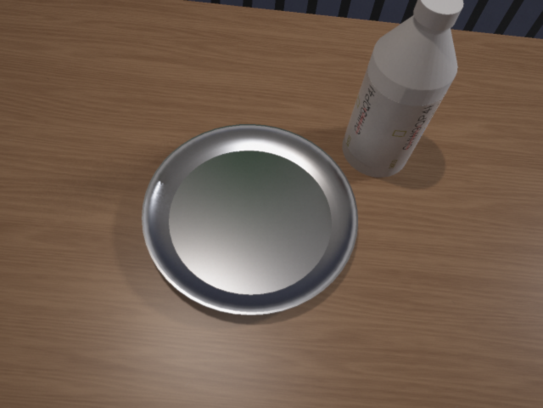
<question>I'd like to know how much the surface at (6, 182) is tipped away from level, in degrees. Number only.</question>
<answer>0</answer>
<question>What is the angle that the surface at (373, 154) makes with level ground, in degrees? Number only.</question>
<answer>90</answer>
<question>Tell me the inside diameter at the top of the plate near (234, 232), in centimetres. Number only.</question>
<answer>18.4</answer>
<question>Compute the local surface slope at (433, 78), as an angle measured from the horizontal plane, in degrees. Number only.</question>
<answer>59</answer>
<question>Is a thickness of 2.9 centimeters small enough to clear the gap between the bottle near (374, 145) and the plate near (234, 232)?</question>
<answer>No</answer>
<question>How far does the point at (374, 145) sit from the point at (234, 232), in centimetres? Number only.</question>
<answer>14.6</answer>
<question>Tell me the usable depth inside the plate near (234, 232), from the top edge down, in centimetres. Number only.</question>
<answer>1.4</answer>
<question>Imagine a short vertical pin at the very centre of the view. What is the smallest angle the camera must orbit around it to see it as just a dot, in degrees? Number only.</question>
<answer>30</answer>
